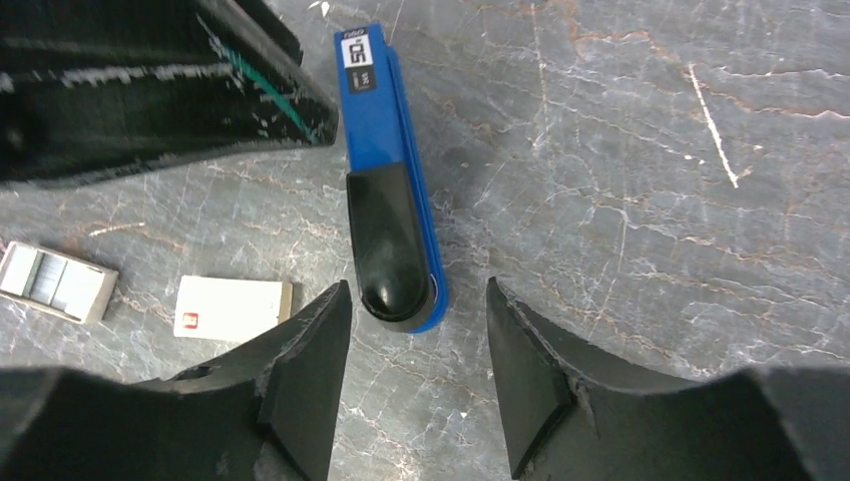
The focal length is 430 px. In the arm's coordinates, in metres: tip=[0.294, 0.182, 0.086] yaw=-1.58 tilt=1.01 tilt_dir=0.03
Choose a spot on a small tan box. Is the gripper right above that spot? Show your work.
Small tan box: at (51, 281)
Spot straight below the gripper: (421, 291)
Error right in the picture ≈ -0.208 m
Error up in the picture ≈ 0.007 m
Picture right, in the arm's axes = (cos(yaw), sin(yaw)) = (cos(-1.58), sin(-1.58)) = (-0.009, -1.000)
Picture up, in the arm's axes = (-sin(yaw), cos(yaw)) = (1.000, -0.009)
Move = error right × picture right + error up × picture up = -0.208 × (-0.009, -1.000) + 0.007 × (1.000, -0.009) = (0.009, 0.208) m
Goal = tip + move = (0.294, 0.182) + (0.009, 0.208) = (0.303, 0.390) m
Distance to move = √(0.009² + 0.208²) = 0.208 m
Lined up (within 0.02 m)? 0.208 ≥ 0.02, so no
